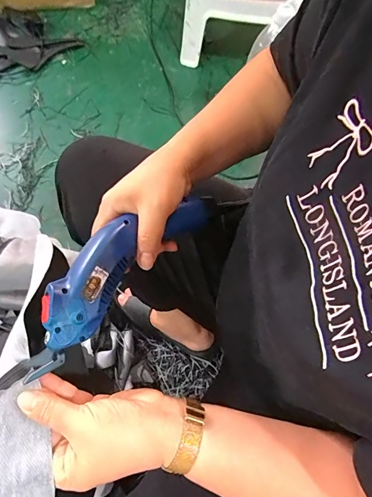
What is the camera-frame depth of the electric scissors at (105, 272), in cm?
32.8
